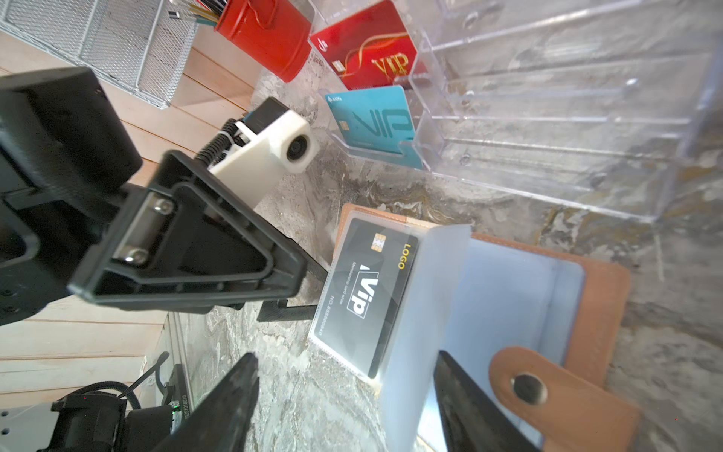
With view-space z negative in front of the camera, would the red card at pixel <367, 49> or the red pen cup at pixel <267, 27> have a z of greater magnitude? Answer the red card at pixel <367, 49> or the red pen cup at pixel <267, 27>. The red pen cup
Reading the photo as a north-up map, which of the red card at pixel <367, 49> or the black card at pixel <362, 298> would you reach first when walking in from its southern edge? The black card
